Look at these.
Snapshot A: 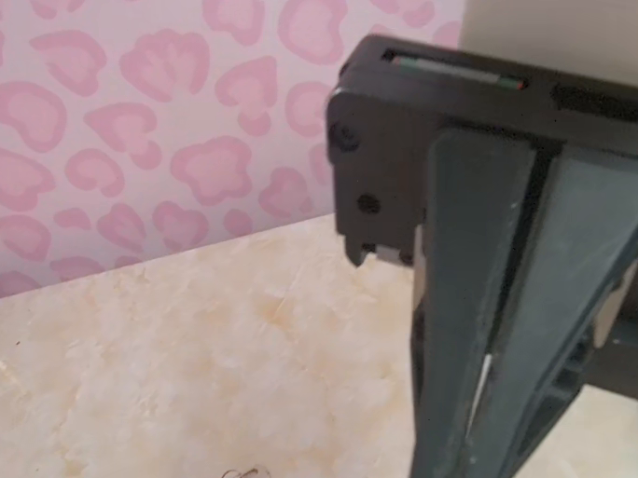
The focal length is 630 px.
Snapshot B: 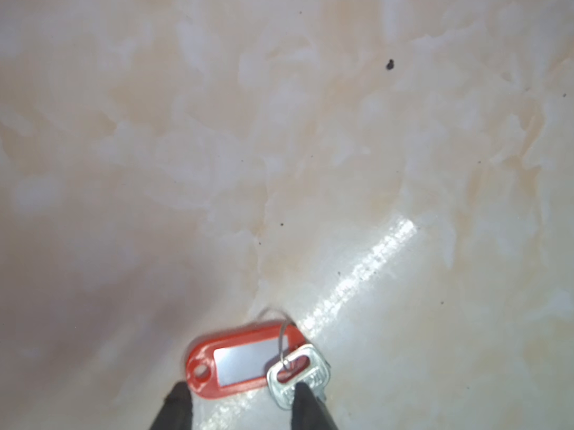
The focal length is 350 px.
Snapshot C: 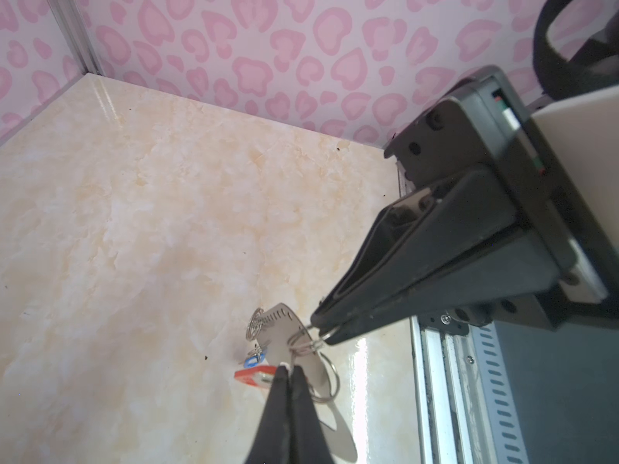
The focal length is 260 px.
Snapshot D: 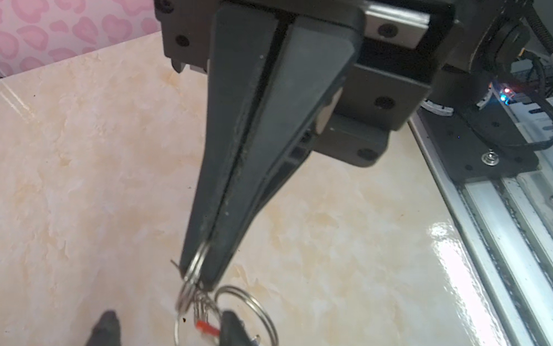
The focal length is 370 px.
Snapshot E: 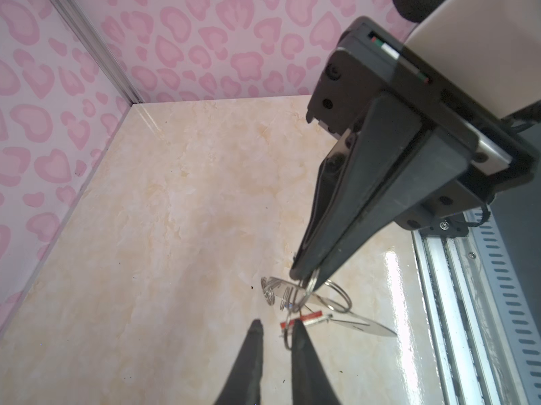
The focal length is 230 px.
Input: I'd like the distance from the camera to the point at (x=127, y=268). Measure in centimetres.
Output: 43 cm
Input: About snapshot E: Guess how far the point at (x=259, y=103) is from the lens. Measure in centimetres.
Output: 60 cm
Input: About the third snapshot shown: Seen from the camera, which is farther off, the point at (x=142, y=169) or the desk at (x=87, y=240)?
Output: the point at (x=142, y=169)
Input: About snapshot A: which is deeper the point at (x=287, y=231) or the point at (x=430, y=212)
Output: the point at (x=287, y=231)
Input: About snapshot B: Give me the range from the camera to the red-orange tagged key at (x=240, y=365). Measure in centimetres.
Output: 14 cm
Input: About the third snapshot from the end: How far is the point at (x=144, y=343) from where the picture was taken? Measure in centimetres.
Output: 30 cm
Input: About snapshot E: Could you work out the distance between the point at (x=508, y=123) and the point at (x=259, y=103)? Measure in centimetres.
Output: 56 cm
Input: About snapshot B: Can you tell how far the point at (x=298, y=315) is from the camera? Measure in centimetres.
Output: 15 cm
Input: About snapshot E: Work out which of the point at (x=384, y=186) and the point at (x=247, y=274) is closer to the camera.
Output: the point at (x=384, y=186)
